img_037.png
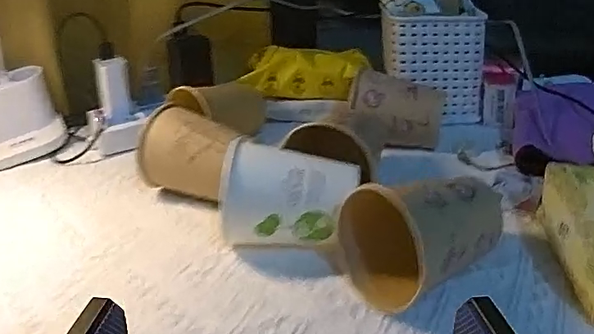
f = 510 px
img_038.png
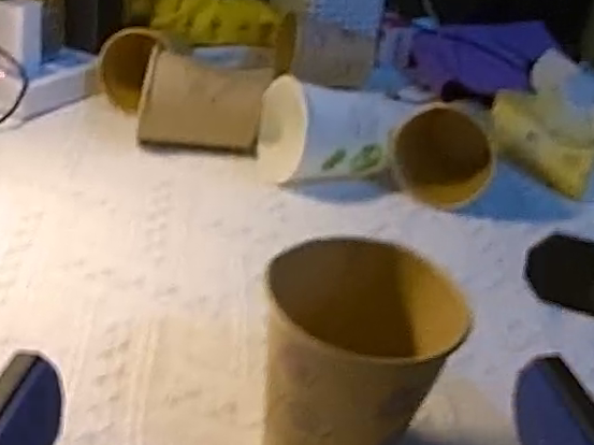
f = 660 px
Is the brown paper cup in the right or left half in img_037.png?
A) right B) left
A
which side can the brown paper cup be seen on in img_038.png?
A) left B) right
A
